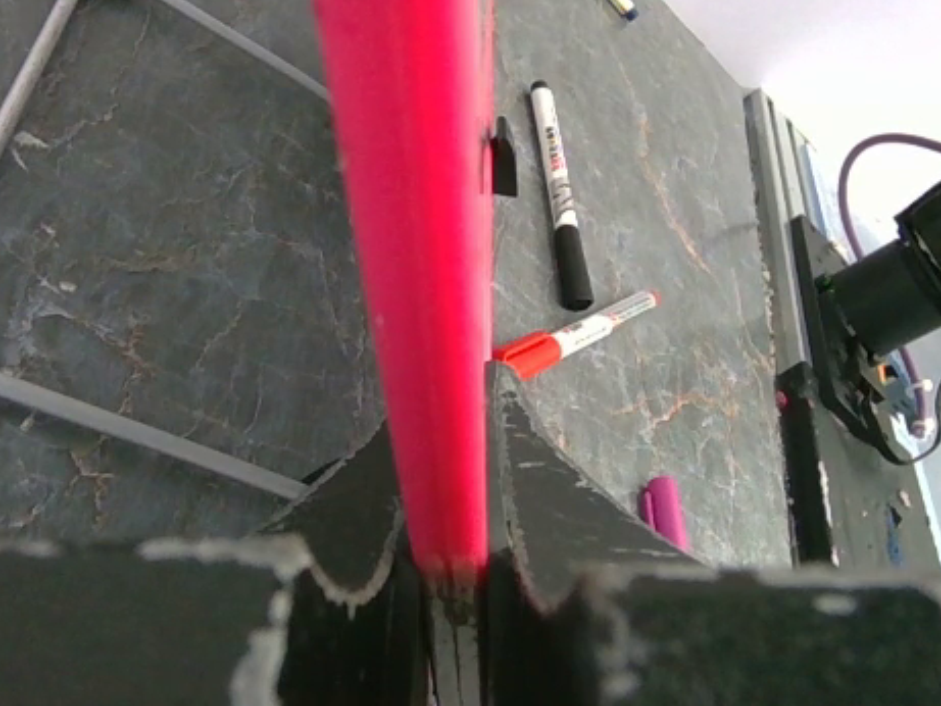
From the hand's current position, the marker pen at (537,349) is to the right.
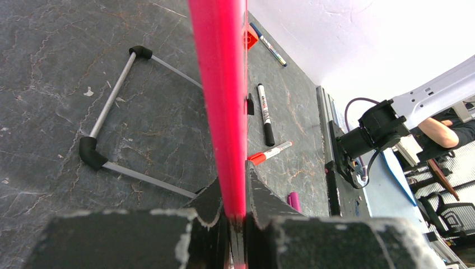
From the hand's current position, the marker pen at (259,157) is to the right.
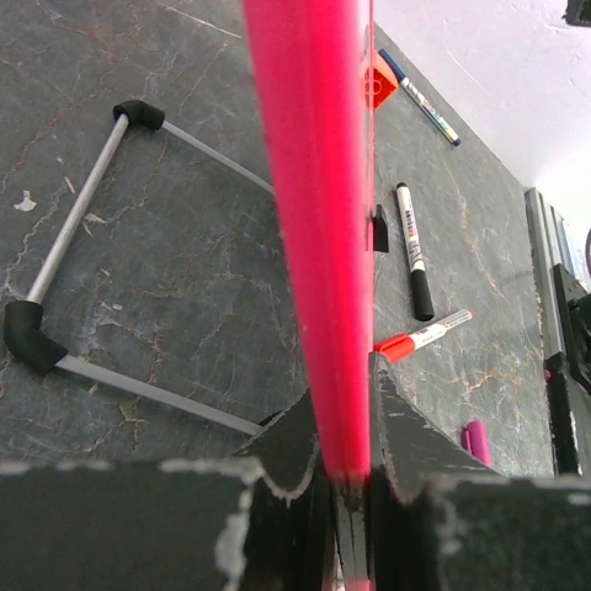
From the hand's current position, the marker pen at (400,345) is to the right.
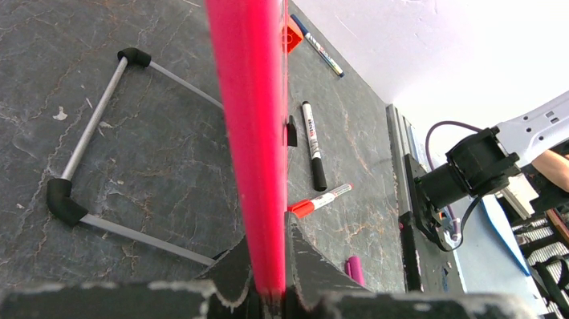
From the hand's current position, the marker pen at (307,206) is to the right.
